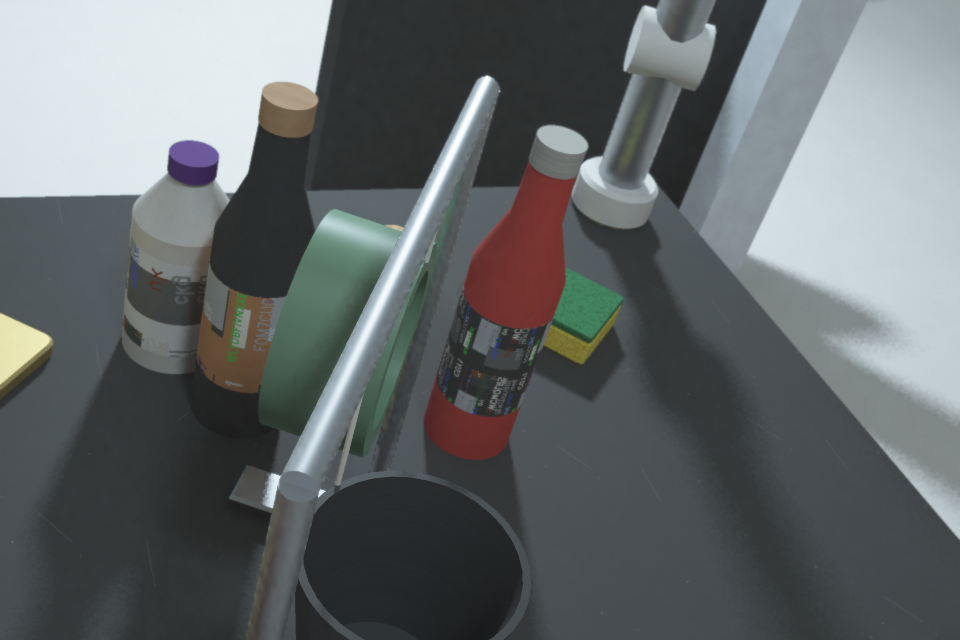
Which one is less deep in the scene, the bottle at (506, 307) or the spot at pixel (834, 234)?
The bottle at (506, 307)
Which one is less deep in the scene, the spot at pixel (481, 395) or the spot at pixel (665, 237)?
The spot at pixel (481, 395)
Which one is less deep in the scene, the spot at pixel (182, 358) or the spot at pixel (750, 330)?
The spot at pixel (182, 358)
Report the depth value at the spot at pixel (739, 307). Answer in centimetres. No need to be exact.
101 centimetres
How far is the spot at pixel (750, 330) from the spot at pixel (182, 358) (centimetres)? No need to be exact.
47 centimetres
